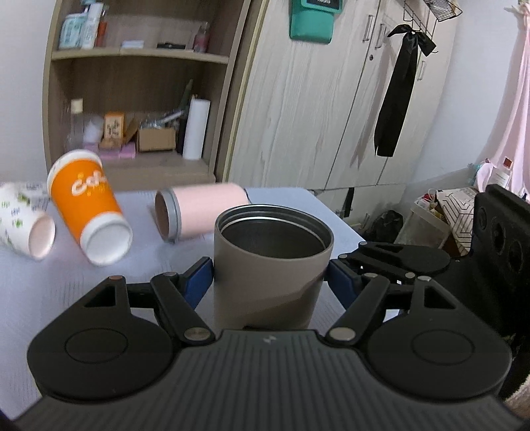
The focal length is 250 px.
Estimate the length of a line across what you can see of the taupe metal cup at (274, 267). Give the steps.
Actual size ≈ 6.0 cm
Edge pixels: (214, 266), (326, 268)
Apparent size = √((326 - 214)² + (268 - 266)²) = 112 px
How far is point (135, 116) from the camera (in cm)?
73.5
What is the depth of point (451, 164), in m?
1.057
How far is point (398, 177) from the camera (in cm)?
118.9
